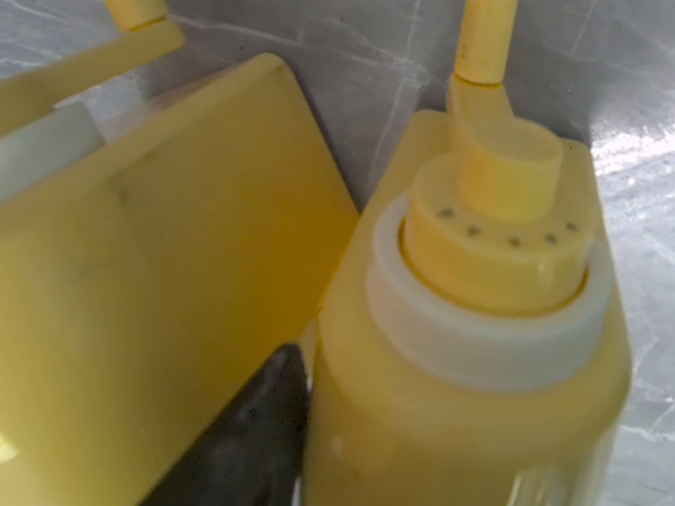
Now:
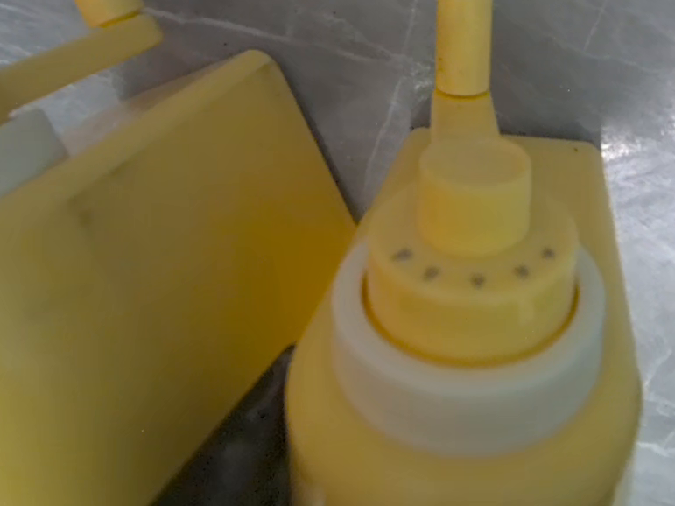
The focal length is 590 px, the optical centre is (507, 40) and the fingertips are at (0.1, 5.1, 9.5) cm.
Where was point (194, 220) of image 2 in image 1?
[215, 203]
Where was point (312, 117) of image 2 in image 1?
[321, 116]
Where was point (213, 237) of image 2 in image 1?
[231, 220]
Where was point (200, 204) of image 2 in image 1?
[221, 189]
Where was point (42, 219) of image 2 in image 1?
[87, 194]
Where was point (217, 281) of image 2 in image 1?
[234, 260]
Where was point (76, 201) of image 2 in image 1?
[116, 180]
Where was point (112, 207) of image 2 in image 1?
[145, 187]
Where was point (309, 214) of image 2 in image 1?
[317, 202]
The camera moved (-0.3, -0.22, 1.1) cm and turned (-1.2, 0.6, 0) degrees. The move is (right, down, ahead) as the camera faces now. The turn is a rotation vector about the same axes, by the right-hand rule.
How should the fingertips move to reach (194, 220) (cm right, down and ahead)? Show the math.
In image 1: (215, 203)
Lens distortion: small
Without the rotation = (215, 203) rotated by (1.2, -0.6, 0) degrees = (209, 191)
Disparity in y = 191 − 220 = -29 px
Pixels from centre = 191 − 40 = 151 px
Depth = (focal length × move down − pixels from centre × move ahead) / disparity = (590 × (-0.22) − 151 × 1.1) / (-29) = (-129.8 − 166.1) / (-29) = -295.9 / (-29) = 10.2 cm
Right of the camera ≈ -5.4 cm
Down from the camera ≈ 2.9 cm
From the fingertips = (right, down, depth) − fingertips = (-5.4, 2.9, 10.2) − (0.1, 5.1, 9.5) = (-5.5, -2.2, 0.7) cm
Between the fingers? no
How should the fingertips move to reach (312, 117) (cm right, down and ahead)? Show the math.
In image 1: (321, 116)
Lens distortion: small
Without the rotation = (321, 116) rotated by (1.2, -0.6, 0) degrees = (315, 104)
Disparity in y = 104 − 117 = -13 px
Pixels from centre = 104 − 40 = 64 px
Depth = (focal length × move down − pixels from centre × move ahead) / disparity = (590 × (-0.22) − 64 × 1.1) / (-13) = (-129.8 − 70.4) / (-13) = -200.2 / (-13) = 15.4 cm
Right of the camera = (x − centre x) × depth / focal length = (312 − 507) × 15.4 / 590 = -5.1 cm
Down from the camera = (y − centre y) × depth / focal length = (117 − 40) × 15.4 / 590 = 2.0 cm
From the fingertips = (right, down, depth) − fingertips = (-5.1, 2.0, 15.4) − (0.1, 5.1, 9.5) = (-5.2, -3.1, 5.9) cm
Between the fingers? no
